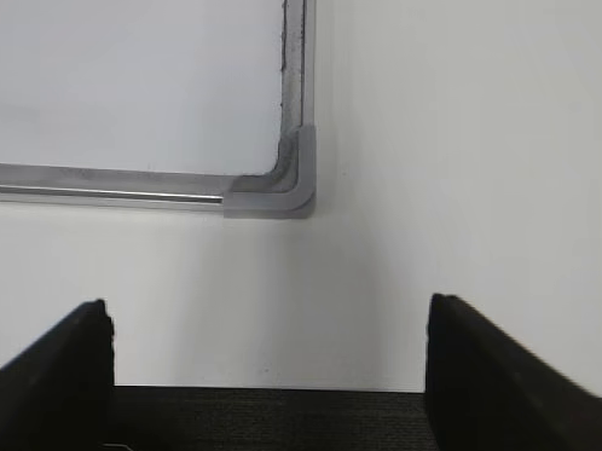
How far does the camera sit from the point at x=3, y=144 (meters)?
0.301m.
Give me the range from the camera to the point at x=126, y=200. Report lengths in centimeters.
29.7cm.
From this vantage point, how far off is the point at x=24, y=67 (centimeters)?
31.4cm.
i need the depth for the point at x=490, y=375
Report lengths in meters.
0.092m.
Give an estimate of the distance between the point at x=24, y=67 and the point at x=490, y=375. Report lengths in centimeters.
30.3cm.
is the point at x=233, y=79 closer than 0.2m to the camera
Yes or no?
No.
